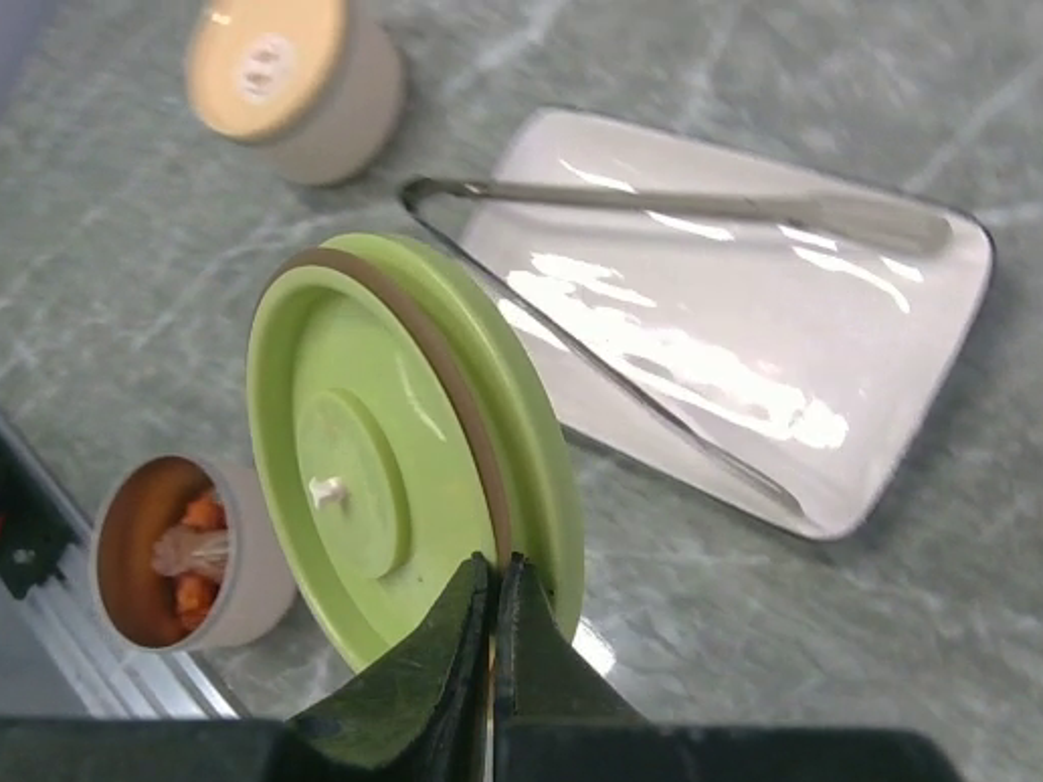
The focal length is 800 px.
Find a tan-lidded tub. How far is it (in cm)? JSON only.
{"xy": [298, 79], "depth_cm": 44.9}
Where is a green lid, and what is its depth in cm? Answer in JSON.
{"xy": [411, 445], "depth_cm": 17.1}
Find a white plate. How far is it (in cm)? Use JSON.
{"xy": [805, 348], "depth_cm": 36.3}
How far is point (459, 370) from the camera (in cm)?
14.2
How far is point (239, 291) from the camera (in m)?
0.546
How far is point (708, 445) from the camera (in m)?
0.371
